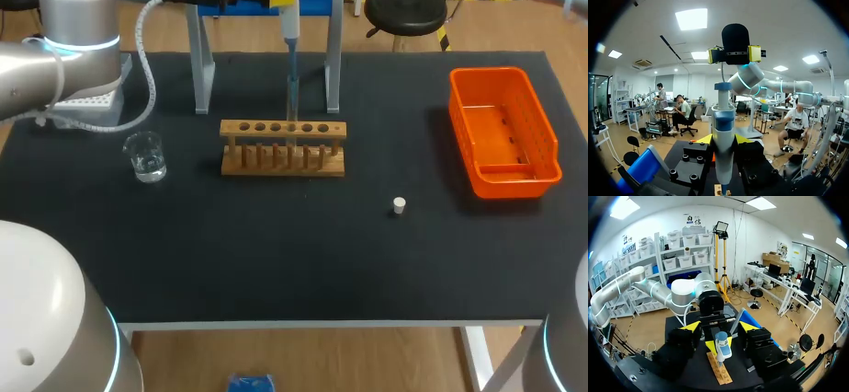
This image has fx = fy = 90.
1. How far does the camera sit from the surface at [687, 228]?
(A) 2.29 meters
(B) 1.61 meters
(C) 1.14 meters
(B)
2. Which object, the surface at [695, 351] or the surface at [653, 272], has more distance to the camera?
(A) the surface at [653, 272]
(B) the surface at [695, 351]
(A)
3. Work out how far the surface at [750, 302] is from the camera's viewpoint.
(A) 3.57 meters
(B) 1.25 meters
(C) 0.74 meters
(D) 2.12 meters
(D)
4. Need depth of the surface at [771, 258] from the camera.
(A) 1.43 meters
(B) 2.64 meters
(B)
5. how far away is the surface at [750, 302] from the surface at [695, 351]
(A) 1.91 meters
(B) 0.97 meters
(A)
